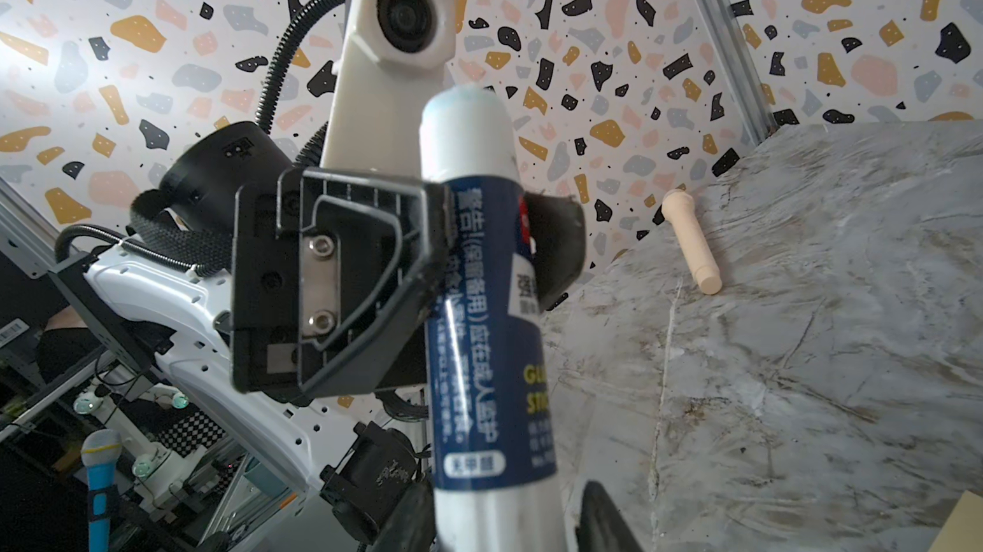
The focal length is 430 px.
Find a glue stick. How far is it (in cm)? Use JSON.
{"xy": [495, 453], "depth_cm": 7.7}
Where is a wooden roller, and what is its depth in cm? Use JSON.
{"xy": [677, 205], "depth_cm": 65.7}
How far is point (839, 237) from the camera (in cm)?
47.3
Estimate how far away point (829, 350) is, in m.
0.379
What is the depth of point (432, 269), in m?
0.078
